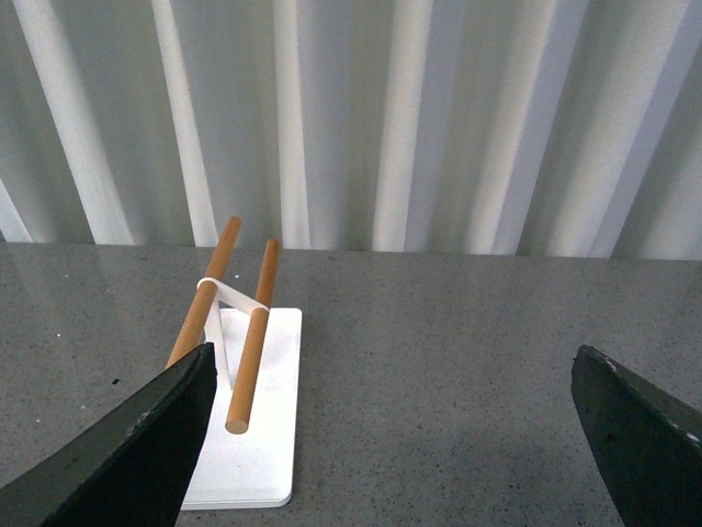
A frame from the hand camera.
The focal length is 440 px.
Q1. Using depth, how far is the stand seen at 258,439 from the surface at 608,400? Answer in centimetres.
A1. Approx. 35.3 cm.

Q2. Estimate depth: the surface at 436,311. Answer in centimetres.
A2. Approx. 57.0 cm.

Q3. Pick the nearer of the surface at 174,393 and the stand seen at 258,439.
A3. The surface at 174,393.

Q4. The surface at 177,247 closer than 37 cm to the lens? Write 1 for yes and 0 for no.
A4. 0

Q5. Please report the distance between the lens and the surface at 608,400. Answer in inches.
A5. Approx. 3.4 in.

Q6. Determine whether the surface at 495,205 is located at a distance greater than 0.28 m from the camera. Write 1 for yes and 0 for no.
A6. 1

